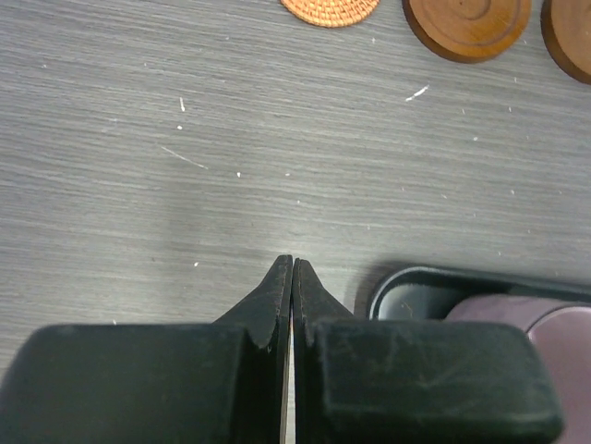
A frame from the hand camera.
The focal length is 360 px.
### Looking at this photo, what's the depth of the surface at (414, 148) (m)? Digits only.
0.289

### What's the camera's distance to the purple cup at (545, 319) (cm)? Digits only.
19.9

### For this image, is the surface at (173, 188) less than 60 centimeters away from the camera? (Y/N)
Y

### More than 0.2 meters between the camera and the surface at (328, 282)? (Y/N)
Y

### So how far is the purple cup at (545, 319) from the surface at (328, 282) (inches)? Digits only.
5.4

